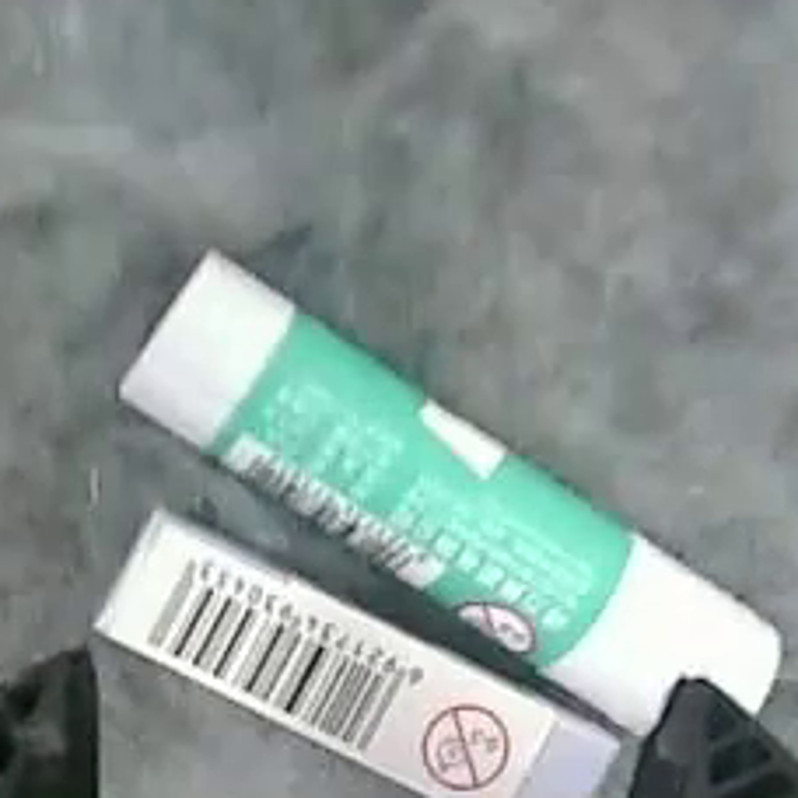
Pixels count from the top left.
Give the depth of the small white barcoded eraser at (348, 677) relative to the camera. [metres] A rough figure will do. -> The small white barcoded eraser at (348, 677) sits about 0.18 metres away.
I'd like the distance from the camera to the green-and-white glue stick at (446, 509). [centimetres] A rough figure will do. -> Looks like 17 centimetres.
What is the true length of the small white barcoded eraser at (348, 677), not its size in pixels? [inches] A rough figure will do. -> I'd put the small white barcoded eraser at (348, 677) at 2 inches.
